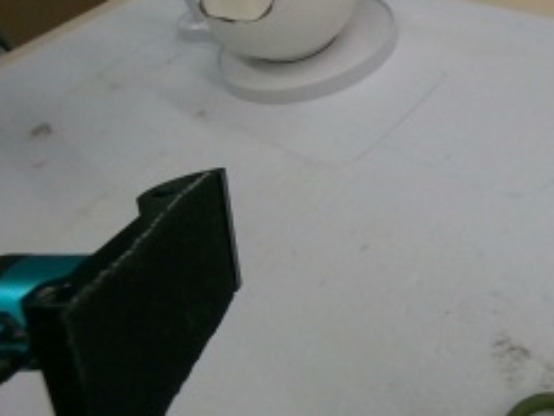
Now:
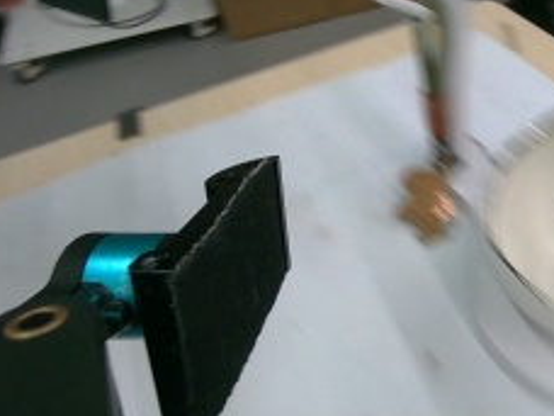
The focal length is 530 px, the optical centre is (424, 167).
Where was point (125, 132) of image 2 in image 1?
out of view
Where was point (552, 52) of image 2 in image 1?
out of view
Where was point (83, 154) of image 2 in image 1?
out of view
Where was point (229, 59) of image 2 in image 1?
hidden
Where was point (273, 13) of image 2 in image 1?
hidden
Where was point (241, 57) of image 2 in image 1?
hidden
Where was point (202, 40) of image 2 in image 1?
hidden
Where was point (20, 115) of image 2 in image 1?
out of view
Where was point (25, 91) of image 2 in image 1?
out of view
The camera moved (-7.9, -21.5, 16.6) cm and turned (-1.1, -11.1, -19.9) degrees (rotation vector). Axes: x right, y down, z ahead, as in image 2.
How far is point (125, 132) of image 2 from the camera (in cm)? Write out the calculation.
In image 1: out of view, so can't triangulate
Estimated depth ≈ 49.8 cm
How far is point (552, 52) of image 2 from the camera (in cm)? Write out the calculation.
In image 1: out of view, so can't triangulate
Estimated depth ≈ 57.9 cm
